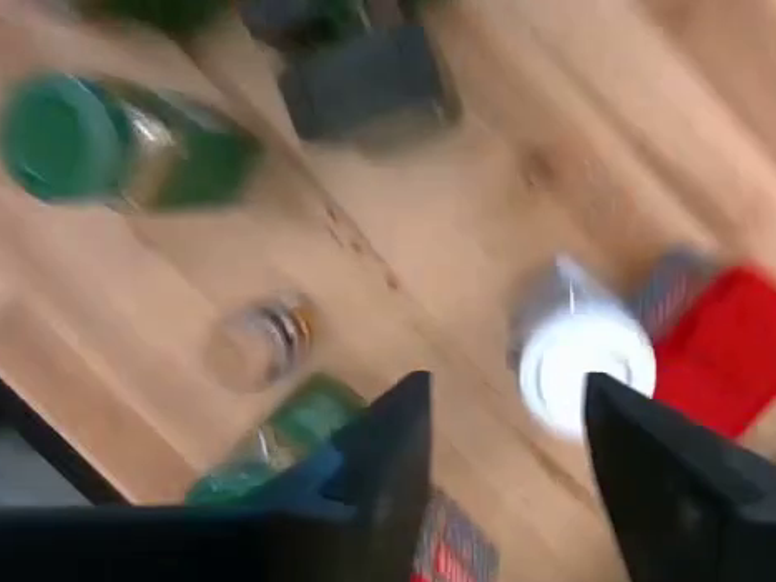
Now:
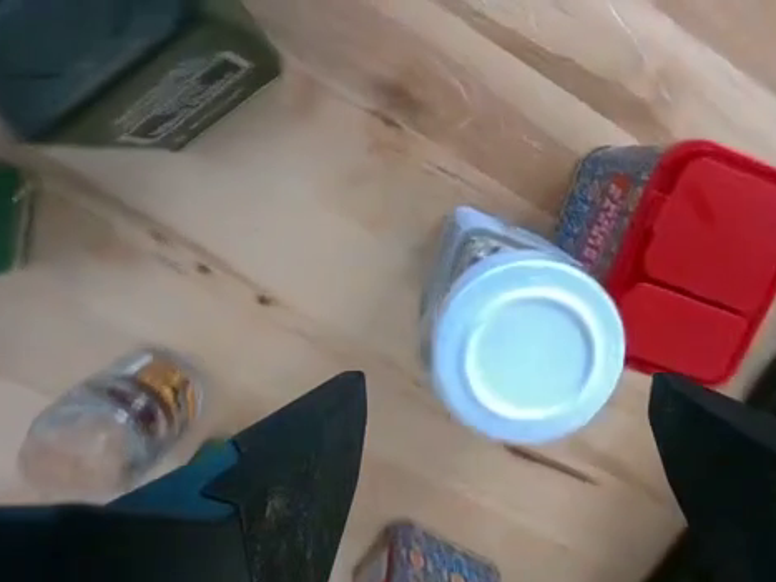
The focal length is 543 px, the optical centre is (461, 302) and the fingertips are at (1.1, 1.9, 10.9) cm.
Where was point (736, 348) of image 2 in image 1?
[742, 422]
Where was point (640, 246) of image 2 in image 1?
[688, 329]
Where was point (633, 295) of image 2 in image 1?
[674, 360]
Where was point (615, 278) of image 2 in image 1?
[664, 344]
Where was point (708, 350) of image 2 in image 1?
[720, 416]
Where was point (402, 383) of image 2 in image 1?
[477, 380]
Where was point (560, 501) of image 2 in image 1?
[564, 511]
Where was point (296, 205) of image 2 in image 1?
[439, 221]
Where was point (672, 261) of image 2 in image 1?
[709, 345]
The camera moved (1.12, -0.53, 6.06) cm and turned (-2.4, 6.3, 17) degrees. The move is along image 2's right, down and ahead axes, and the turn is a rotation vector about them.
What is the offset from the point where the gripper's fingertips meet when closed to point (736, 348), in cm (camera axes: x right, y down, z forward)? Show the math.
Same point in image 1: (742, 422)
Lens distortion: small
Without the rotation = (742, 422) rotated by (2.4, -6.3, -17) degrees = (687, 319)
Disparity in x = 687 − 736 = -49 px
Pixels from centre = 687 − 461 = 226 px
Depth = (focal length × move right − pixels from centre × move ahead) ÷ disparity = (543 × 1.12 − 226 × 6.06) ÷ (-49) = (608.16 − 1369.56) ÷ (-49) = -761.4 ÷ (-49) = 15.5 cm
Right of the camera = (x − centre x) × depth ÷ focal length = (736 − 461) × 15.5 ÷ 543 = 7.8 cm
Down from the camera = (y − centre y) × depth ÷ focal length = (348 − 302) × 15.5 ÷ 543 = 1.3 cm
From the fingertips = (right, down, depth) − fingertips = (7.8, 1.3, 15.5) − (1.1, 1.9, 10.9) = (6.7, -0.6, 4.6) cm
Is that point where the fingertips would close? no
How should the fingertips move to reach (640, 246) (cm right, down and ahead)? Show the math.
Same point in image 1: (688, 329)
Lens distortion: small
Without the rotation = (688, 329) rotated by (2.4, -6.3, -17) degrees = (617, 250)
Disparity in x = 617 − 640 = -23 px
Pixels from centre = 617 − 461 = 156 px
Depth = (focal length × move right − pixels from centre × move ahead) ÷ disparity = (543 × 1.12 − 156 × 6.06) ÷ (-23) = (608.16 − 945.36) ÷ (-23) = -337.2 ÷ (-23) = 14.7 cm
Right of the camera = (x − centre x) × depth ÷ focal length = (640 − 461) × 14.7 ÷ 543 = 4.8 cm
Down from the camera = (y − centre y) × depth ÷ focal length = (246 − 302) × 14.7 ÷ 543 = -1.5 cm
From the fingertips = (right, down, depth) − fingertips = (4.8, -1.5, 14.7) − (1.1, 1.9, 10.9) = (3.7, -3.4, 3.8) cm
Is that point where the fingertips would close? no
